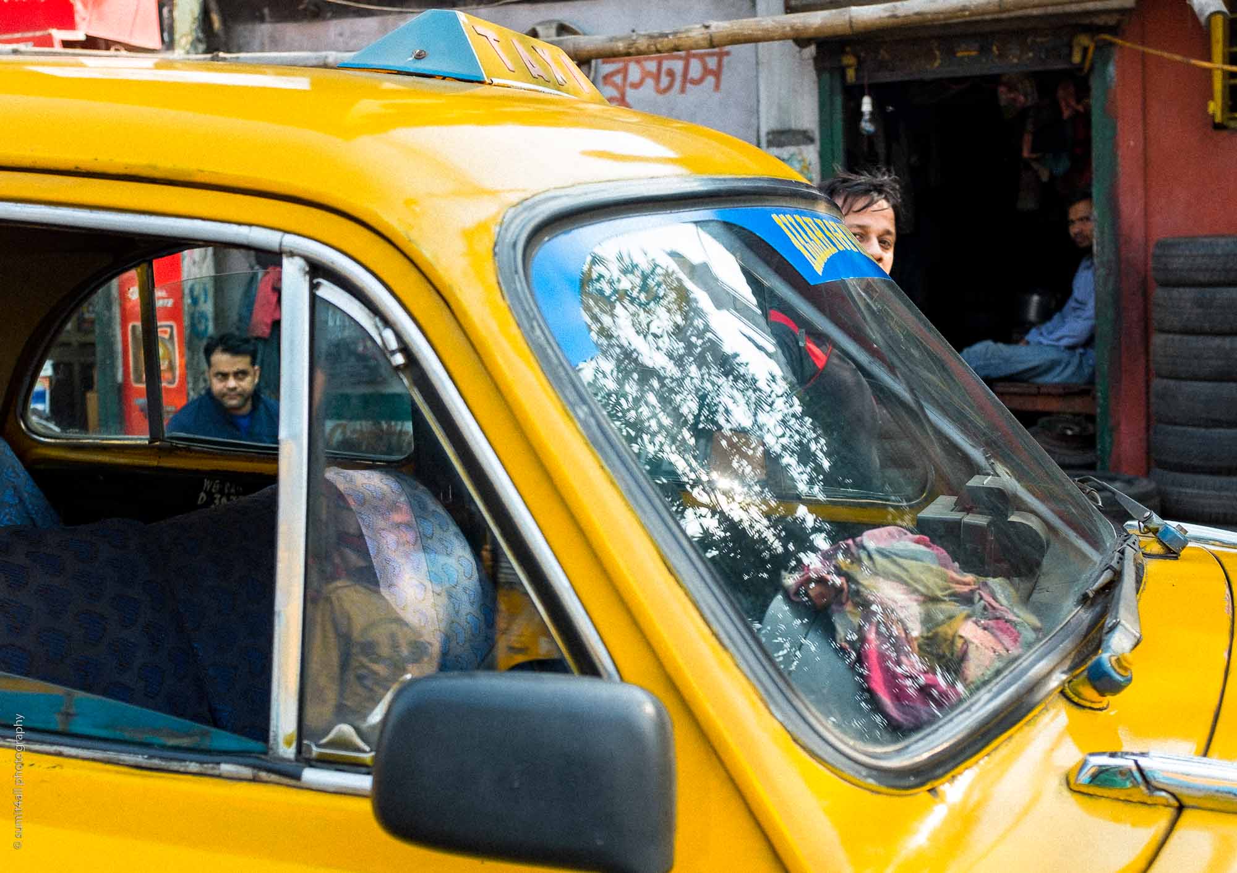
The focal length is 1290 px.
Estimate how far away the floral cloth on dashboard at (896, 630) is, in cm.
135.4
